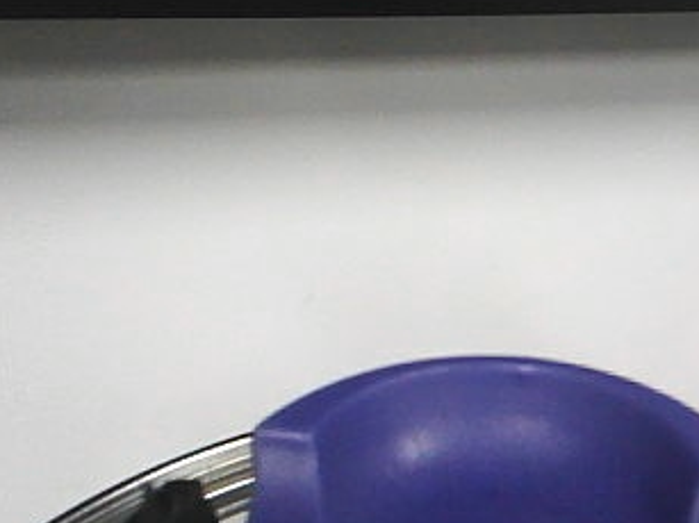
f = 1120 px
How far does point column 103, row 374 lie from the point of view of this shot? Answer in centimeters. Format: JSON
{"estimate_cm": 40.8}
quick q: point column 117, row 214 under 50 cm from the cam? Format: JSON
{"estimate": true}
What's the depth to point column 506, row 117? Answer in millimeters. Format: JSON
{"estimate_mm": 409}
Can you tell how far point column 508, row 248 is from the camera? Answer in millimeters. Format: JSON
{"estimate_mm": 427}
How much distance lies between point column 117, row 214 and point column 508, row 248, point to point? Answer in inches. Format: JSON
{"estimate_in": 5.7}
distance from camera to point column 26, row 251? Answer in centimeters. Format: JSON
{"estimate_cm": 38.7}
